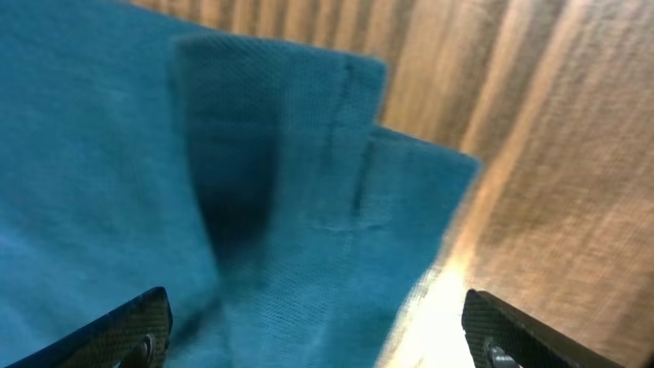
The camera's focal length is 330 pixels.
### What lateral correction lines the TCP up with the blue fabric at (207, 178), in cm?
left 3.6 cm

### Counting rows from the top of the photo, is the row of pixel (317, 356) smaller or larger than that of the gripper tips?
larger

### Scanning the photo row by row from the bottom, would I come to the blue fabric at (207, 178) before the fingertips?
no

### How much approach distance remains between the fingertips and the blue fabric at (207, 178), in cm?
about 2.1 cm

